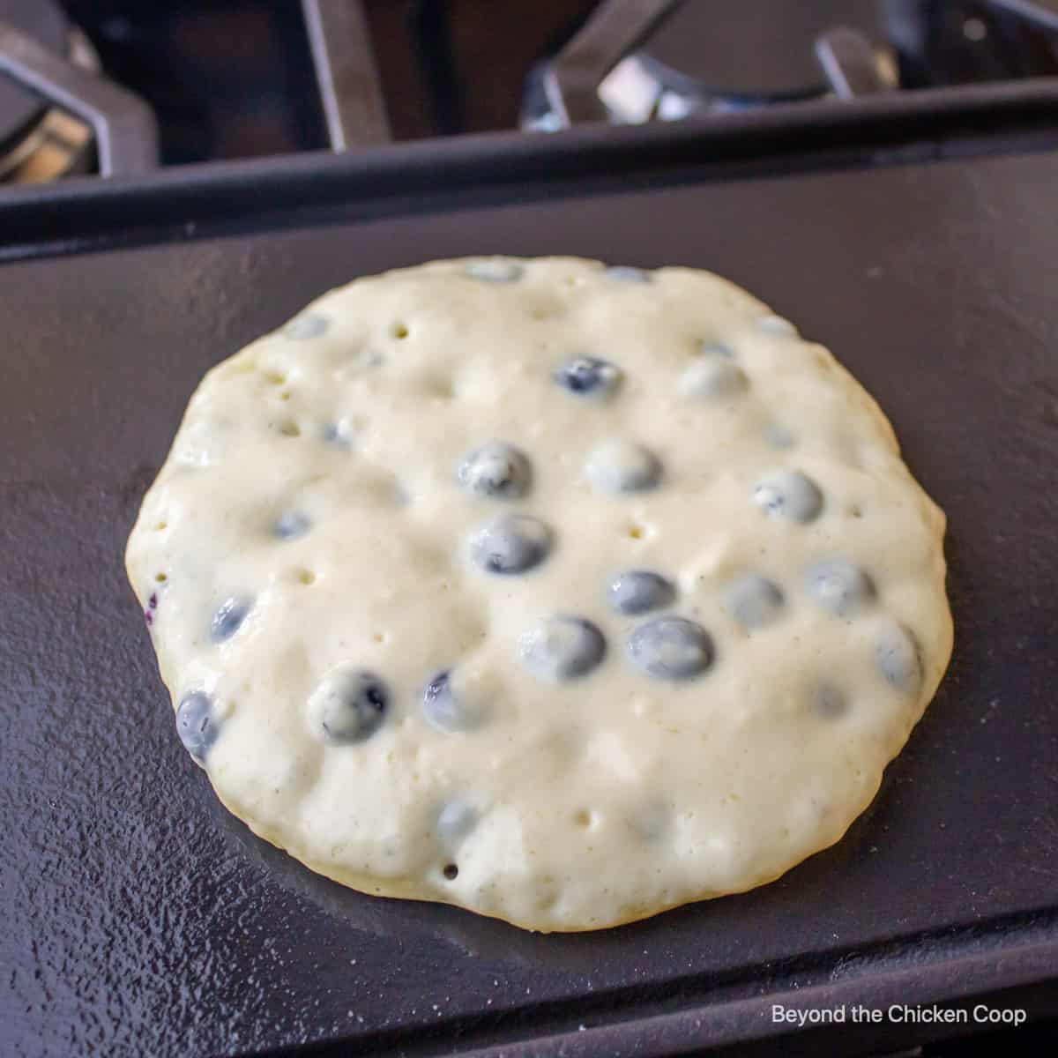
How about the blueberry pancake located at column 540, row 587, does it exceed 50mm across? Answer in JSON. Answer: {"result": true}
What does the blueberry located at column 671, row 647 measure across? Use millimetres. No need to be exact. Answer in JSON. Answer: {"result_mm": 13}
